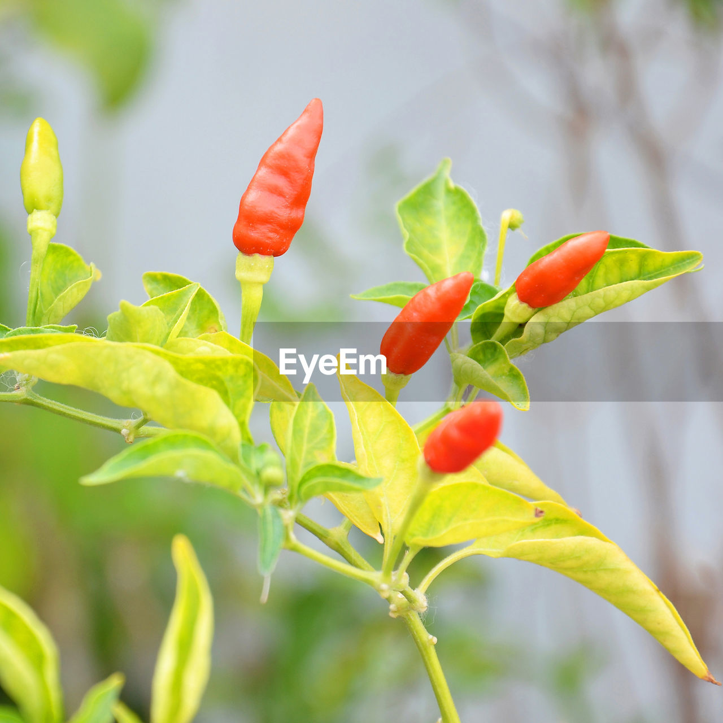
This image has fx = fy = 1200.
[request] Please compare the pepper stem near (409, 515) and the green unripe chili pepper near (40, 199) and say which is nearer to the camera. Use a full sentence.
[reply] Between the green unripe chili pepper near (40, 199) and the pepper stem near (409, 515), the nearer to the camera turns out to be the pepper stem.
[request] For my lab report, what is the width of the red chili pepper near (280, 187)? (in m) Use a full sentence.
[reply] The span of the red chili pepper near (280, 187) from edge to edge is 0.010 meters.
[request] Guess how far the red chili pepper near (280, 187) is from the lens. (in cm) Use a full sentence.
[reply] Seen from the camera, the red chili pepper near (280, 187) lies at a depth of 21.5 centimeters.
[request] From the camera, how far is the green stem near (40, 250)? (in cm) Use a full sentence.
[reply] The distance between the lens and the green stem near (40, 250) is 22.4 centimeters.
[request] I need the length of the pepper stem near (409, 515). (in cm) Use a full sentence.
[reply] Measured end to end, the pepper stem near (409, 515) is approximately 1.8 centimeters.
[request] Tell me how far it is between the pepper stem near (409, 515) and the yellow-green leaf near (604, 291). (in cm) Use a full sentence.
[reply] The distance of the pepper stem near (409, 515) from the yellow-green leaf near (604, 291) is about 6.2 centimeters.
